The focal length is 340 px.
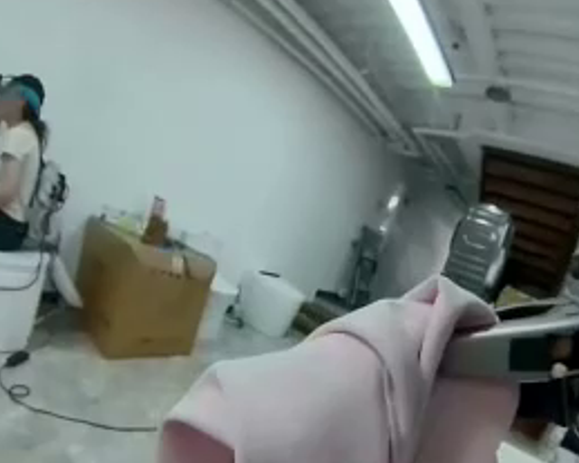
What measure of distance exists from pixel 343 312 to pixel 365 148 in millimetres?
2047

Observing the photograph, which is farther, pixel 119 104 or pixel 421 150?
pixel 421 150

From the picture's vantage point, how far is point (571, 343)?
0.134 m

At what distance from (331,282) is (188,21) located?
3263 millimetres

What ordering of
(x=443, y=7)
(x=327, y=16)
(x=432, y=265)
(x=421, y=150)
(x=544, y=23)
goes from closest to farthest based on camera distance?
(x=544, y=23)
(x=443, y=7)
(x=327, y=16)
(x=421, y=150)
(x=432, y=265)

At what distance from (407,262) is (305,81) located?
10.823ft

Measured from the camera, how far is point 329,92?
3569 mm

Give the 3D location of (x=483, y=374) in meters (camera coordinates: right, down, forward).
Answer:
(0.107, 0.077, 0.156)

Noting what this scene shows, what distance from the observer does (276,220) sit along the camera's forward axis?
11.367ft

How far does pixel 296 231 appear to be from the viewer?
370.0 centimetres

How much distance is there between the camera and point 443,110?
355.3 centimetres

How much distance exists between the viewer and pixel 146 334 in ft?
6.097

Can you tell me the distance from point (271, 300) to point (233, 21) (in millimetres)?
2355

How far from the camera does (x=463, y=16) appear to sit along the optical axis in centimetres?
202.6

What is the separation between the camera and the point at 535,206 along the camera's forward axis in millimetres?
3489

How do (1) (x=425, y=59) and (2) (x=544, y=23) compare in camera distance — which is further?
(1) (x=425, y=59)

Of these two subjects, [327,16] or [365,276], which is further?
[365,276]

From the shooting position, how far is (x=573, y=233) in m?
3.245

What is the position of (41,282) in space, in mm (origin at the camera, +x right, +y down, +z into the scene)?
(-1270, 207, 1586)

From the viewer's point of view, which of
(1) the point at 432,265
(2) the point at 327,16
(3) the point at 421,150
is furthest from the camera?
(1) the point at 432,265

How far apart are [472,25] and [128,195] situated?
2.656 metres

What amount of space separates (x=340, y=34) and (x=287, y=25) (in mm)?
721

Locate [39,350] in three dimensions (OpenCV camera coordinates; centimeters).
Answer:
(-132.8, 54.6, 155.3)
